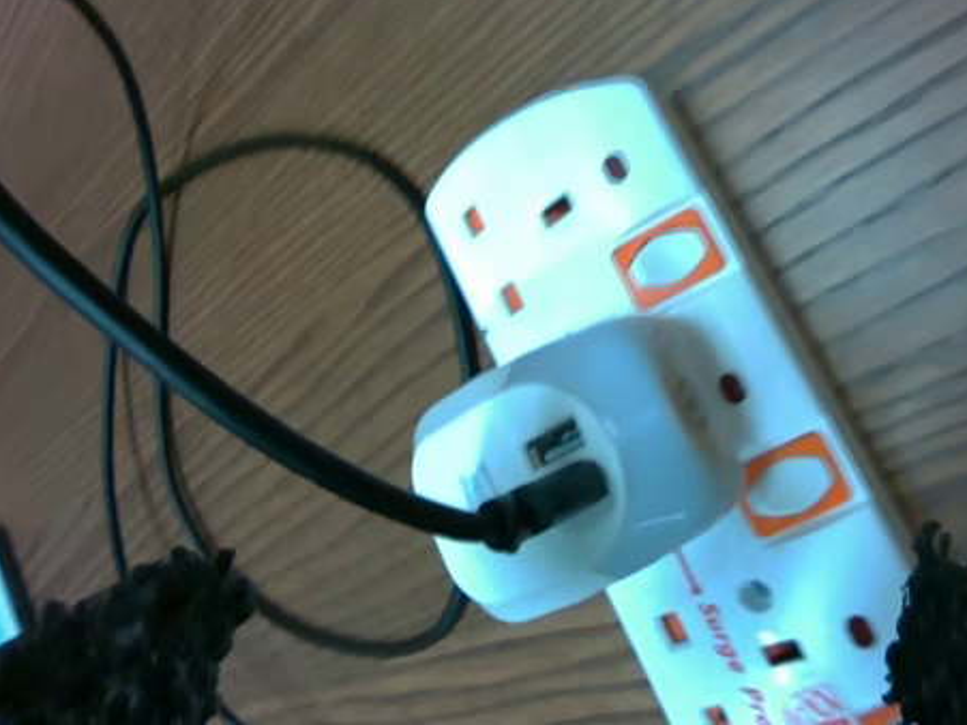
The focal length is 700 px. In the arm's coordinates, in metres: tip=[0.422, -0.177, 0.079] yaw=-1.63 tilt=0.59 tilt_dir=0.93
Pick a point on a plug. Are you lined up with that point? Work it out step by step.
Plug: at (571, 445)
Going straight down, the gripper lands at: (660, 517)
Gap right in the picture ≈ -0.017 m
Gap up in the picture ≈ 0.011 m
Picture right, in the arm's axes = (cos(yaw), sin(yaw)) = (cos(-1.63), sin(-1.63)) = (-0.059, -0.998)
Picture up, in the arm's axes = (-sin(yaw), cos(yaw)) = (0.998, -0.059)
Move = gap right × picture right + gap up × picture up = -0.017 × (-0.059, -0.998) + 0.011 × (0.998, -0.059) = (0.012, 0.016) m
New position = tip + move = (0.422, -0.177) + (0.012, 0.016) = (0.434, -0.161) m
Distance to move = √(0.012² + 0.016²) = 0.02000 m
Lined up (within 0.02 m)? 0.02000 ≥ 0.02, so no
